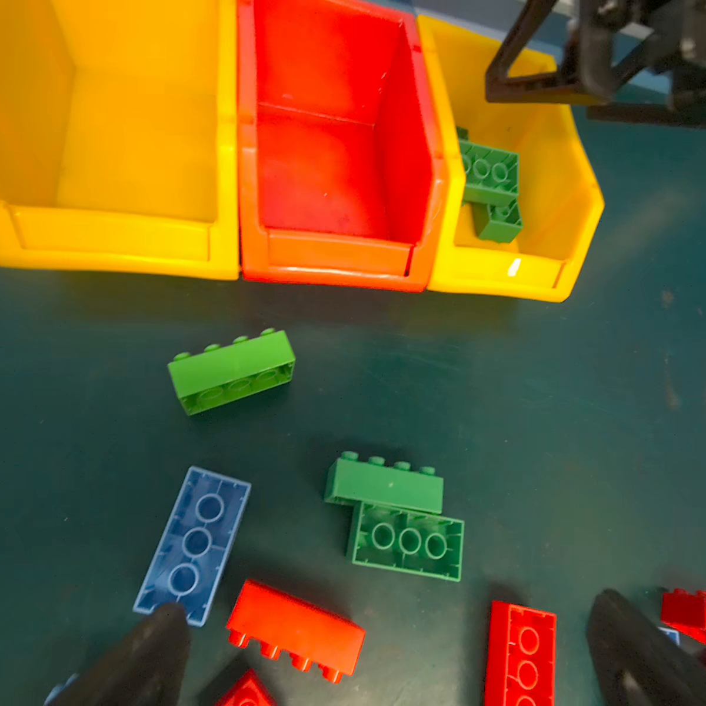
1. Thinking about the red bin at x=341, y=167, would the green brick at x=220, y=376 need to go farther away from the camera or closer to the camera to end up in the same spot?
Farther.
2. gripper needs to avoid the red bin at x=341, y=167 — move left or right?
Right.
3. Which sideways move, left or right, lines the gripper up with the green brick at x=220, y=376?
Left.
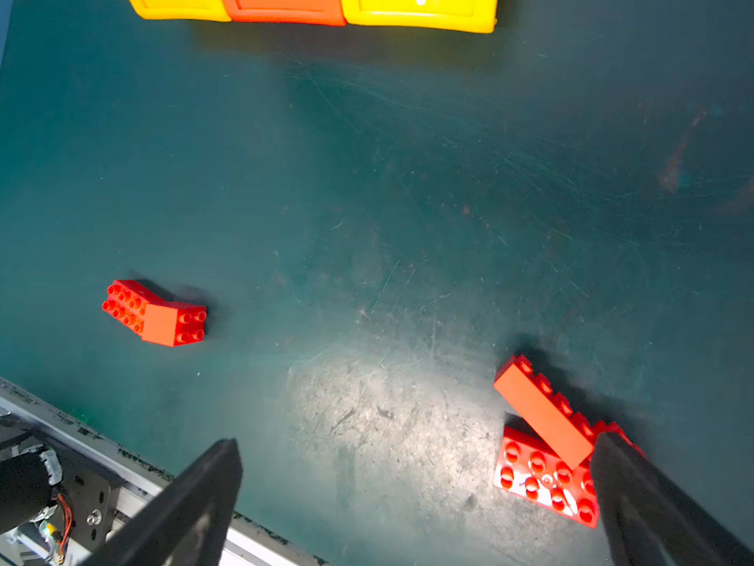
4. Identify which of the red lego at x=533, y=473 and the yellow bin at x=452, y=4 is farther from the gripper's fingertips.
The yellow bin.
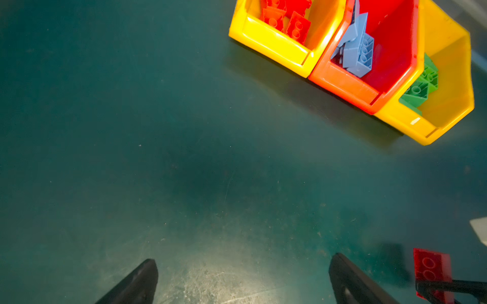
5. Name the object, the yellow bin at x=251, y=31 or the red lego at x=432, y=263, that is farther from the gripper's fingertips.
The red lego.
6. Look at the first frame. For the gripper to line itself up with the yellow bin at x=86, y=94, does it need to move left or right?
Left.
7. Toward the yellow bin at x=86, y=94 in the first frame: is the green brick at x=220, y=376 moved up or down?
Up.
